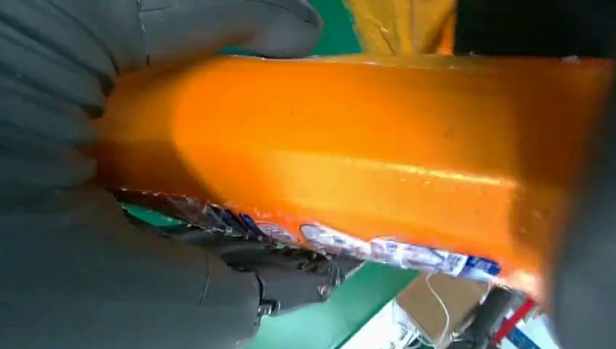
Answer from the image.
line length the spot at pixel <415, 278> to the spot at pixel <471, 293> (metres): 0.120
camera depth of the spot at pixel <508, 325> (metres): 1.942
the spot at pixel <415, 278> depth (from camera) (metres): 0.744
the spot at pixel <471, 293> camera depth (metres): 0.691
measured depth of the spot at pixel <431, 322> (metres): 0.689
